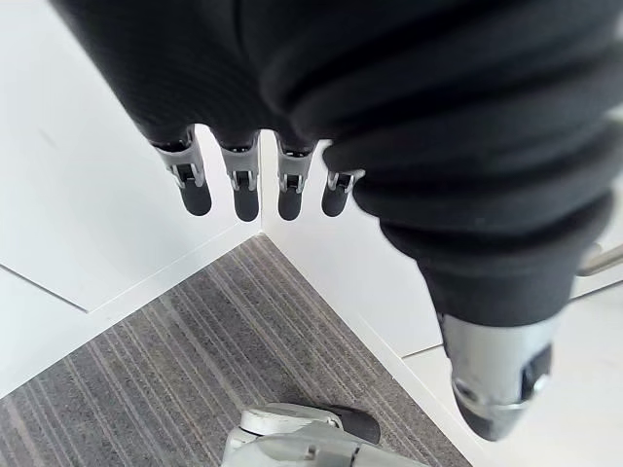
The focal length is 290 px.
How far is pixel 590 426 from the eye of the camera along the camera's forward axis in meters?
0.29

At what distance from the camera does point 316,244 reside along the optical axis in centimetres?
56.7

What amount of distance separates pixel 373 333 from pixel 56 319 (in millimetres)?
539

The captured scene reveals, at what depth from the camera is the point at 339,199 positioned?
16.4 cm

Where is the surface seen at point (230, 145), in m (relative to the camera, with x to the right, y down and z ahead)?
(-0.038, -0.040, 0.127)

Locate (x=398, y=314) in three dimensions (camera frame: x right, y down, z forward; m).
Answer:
(0.129, 0.121, 0.474)

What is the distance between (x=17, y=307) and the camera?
1.270 feet

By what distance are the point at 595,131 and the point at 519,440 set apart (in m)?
0.52

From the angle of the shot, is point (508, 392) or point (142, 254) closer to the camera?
point (508, 392)

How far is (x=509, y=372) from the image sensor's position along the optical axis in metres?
0.07

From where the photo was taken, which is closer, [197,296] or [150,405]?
[150,405]

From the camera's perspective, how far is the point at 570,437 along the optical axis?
0.32 metres

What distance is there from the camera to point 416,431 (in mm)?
593

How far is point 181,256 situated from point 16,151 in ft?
1.11

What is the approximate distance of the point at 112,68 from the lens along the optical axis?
0.07 metres

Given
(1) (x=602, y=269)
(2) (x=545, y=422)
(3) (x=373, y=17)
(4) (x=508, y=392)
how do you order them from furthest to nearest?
(2) (x=545, y=422), (1) (x=602, y=269), (4) (x=508, y=392), (3) (x=373, y=17)

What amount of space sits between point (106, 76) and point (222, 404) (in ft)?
2.03

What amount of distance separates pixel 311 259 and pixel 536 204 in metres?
0.57

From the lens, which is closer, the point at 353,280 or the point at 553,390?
the point at 553,390

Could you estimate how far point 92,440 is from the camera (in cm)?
50.2

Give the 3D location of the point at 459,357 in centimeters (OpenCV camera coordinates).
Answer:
(3.6, 3.0, 7.5)

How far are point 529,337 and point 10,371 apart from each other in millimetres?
714

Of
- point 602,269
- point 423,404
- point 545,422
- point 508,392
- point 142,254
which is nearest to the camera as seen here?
point 508,392
